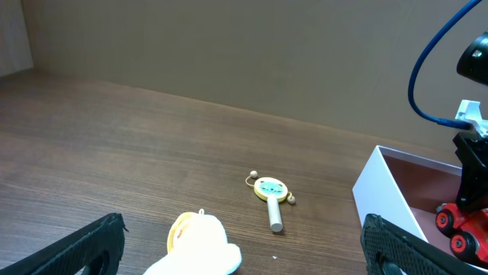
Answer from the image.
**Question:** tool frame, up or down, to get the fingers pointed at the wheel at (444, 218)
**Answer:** Down

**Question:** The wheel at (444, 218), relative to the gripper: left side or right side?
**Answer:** Right

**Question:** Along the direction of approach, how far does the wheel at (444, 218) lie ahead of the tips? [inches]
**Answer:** About 7.7 inches

